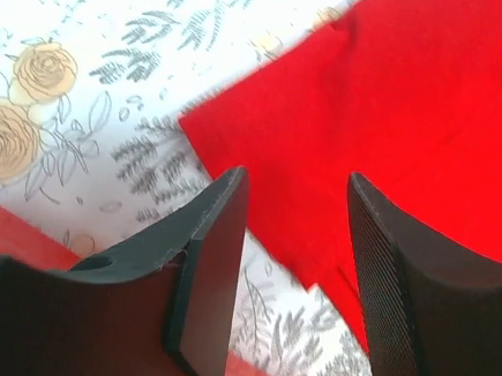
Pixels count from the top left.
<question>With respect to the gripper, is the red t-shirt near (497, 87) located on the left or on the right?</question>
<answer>Right</answer>
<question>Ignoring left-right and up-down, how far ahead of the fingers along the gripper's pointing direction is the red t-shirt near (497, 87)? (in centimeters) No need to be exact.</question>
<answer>12 cm</answer>
